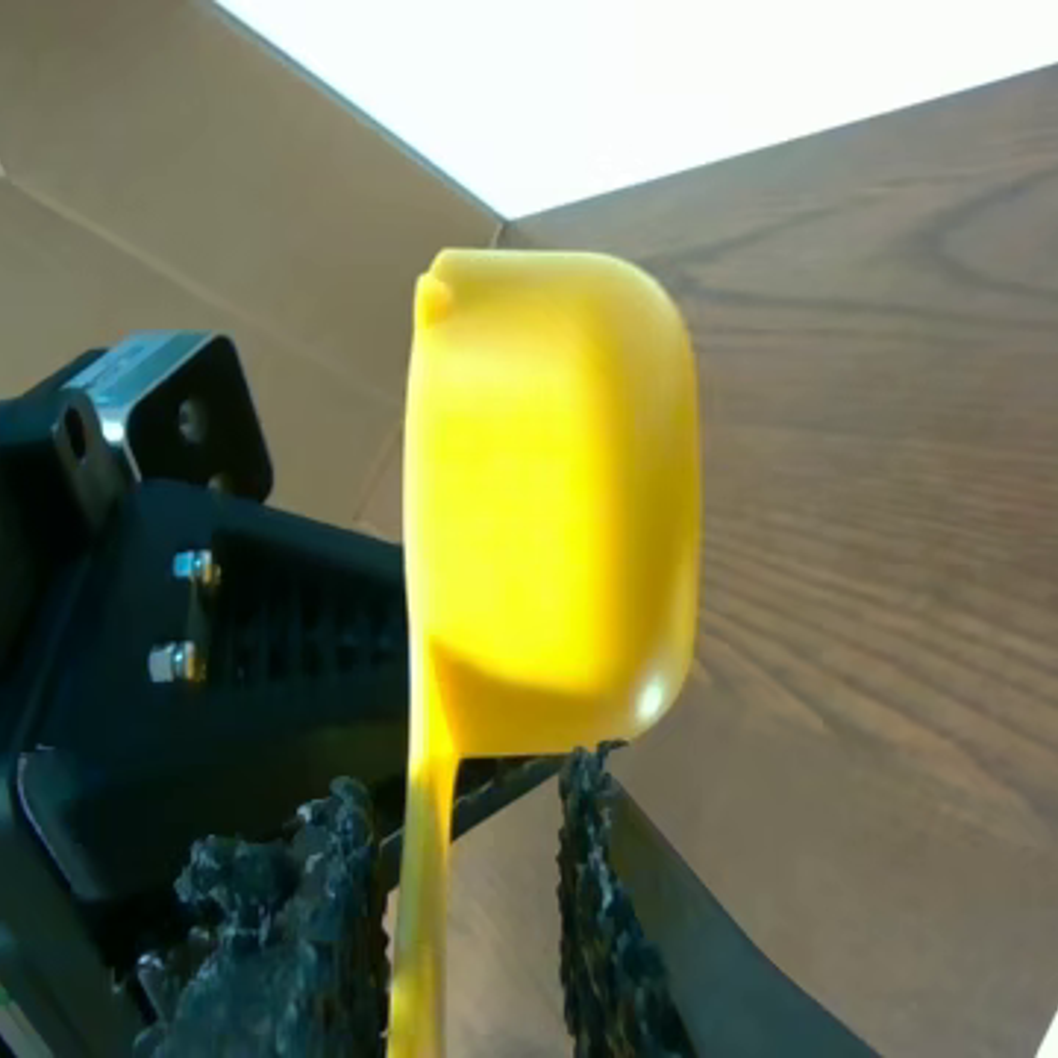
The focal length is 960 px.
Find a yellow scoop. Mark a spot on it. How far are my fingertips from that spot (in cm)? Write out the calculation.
Where the fingertips would meet: at (435, 874), depth ≈ 9.5 cm
Yellow scoop: at (553, 436), depth ≈ 10.0 cm
Ahead = object depth − fingertip depth = 10.0 − 9.5 = 0.5 cm
Right of the fingertips ≈ 1.2 cm
Down from the fingertips ≈ -4.4 cm
Straight-line distance = √(ahead² + right² + down²) = √(0.5² + 1.2² + (-4.4)²) = 4.6 cm
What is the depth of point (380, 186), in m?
0.906
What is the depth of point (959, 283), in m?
0.457
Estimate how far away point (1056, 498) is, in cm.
37.1
